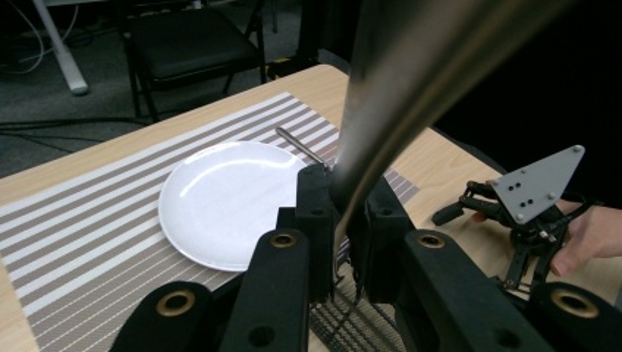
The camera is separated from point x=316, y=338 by 31.4 cm.
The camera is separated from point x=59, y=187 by 39.6 cm.
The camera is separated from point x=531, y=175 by 31.3 cm.
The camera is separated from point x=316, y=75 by 64.2 cm.
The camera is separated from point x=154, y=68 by 95.1 cm.
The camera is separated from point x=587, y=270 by 40.1 cm.
